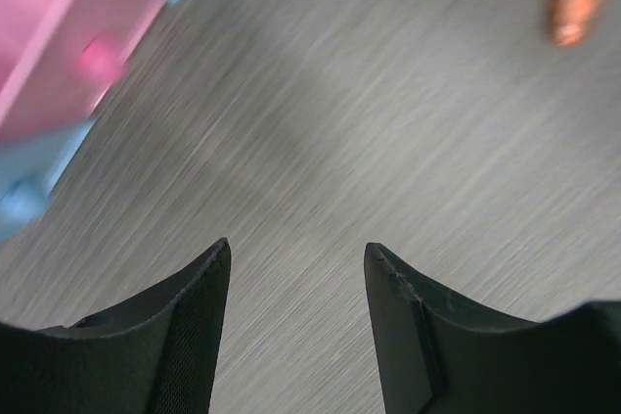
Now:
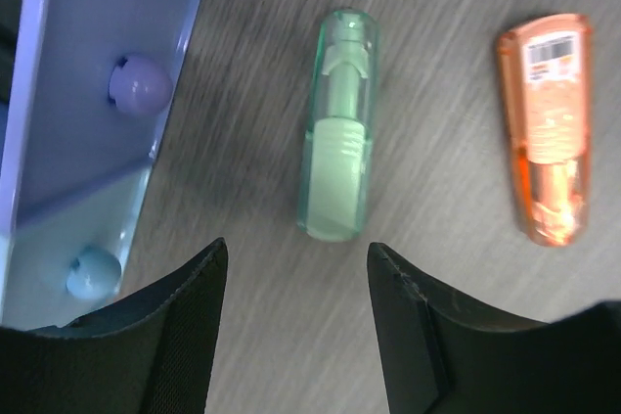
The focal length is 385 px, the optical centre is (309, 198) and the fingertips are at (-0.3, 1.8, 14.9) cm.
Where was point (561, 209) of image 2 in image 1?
[585, 6]
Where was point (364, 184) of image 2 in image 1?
out of view
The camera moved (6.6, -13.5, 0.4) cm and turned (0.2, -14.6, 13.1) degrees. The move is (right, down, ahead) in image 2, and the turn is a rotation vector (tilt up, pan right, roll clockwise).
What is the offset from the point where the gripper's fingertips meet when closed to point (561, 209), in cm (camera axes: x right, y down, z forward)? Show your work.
In image 1: (585, 6)
Lens distortion: small
Without the rotation = (585, 6) rotated by (-0.2, 14.6, -13.1) degrees = (698, -123)
Shift in y = -123 - 209 = -332 px
Pixels from centre = -123 - 198 = -321 px
Depth = (focal length * move down - pixels from centre * move ahead) / shift = (385 * (-13.5) - (-321) * 0.4) / (-332) = (-5197.5 - (-128.4)) / (-332) = -5069.1 / (-332) = 15.3 cm
Right of the camera = (x - centre x) * depth / focal length = (561 - 309) * 15.3 / 385 = 10.0 cm
Down from the camera = (y - centre y) * depth / focal length = (209 - 198) * 15.3 / 385 = 0.4 cm
From the fingertips = (right, down, depth) - fingertips = (10.0, 0.4, 15.3) - (-0.3, 1.8, 14.9) = (10.3, -1.4, 0.4) cm
Between the fingers? no
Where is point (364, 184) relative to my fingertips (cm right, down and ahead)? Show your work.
In image 1: out of view, so can't triangulate
Estimated depth: about 15.2 cm
Right of the camera = (x - centre x) * depth / focal length = (364 - 309) * 15.2 / 385 = 2.2 cm
Down from the camera = (y - centre y) * depth / focal length = (184 - 198) * 15.2 / 385 = -0.6 cm
From the fingertips = (right, down, depth) - fingertips = (2.2, -0.6, 15.2) - (-0.3, 1.8, 14.9) = (2.5, -2.4, 0.3) cm
Between the fingers? no
